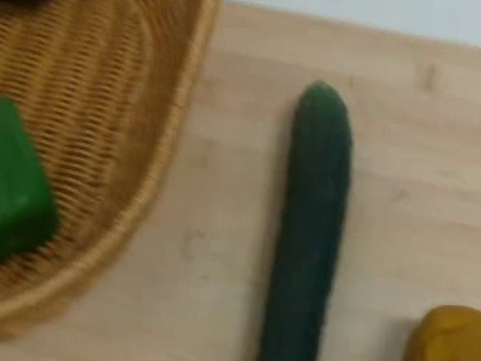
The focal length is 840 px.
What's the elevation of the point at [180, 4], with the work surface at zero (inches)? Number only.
0.9
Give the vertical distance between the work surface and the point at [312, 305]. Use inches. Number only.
1.3
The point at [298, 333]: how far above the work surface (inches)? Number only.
1.3
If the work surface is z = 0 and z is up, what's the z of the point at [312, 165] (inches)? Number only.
1.6
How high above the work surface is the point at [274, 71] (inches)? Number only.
0.0
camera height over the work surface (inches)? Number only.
17.5
